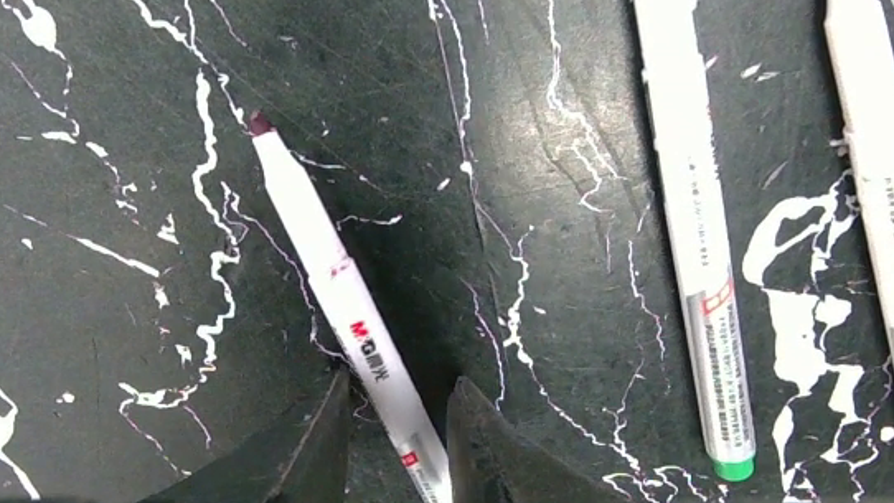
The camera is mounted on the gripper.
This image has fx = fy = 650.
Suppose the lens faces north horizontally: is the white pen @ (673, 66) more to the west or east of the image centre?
east
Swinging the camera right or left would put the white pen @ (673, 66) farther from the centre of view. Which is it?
left
